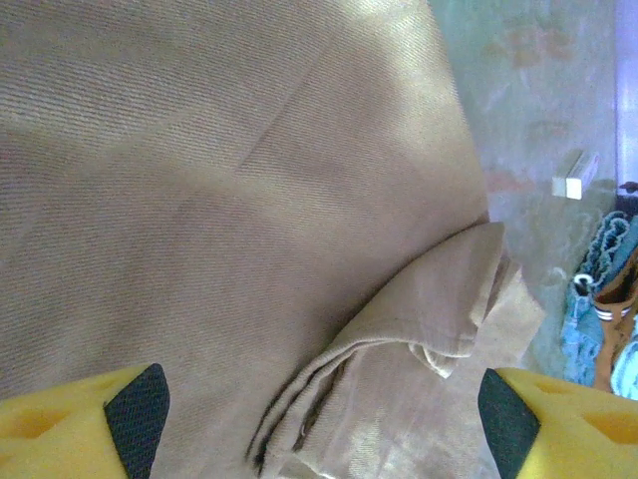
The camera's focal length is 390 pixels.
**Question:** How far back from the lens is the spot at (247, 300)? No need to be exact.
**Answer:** 176 millimeters

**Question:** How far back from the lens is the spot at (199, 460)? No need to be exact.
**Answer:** 172 millimeters

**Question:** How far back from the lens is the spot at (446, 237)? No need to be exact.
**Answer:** 287 millimeters

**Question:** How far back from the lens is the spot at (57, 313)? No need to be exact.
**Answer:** 120 millimeters

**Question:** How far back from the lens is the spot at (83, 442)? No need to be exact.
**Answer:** 63 millimeters

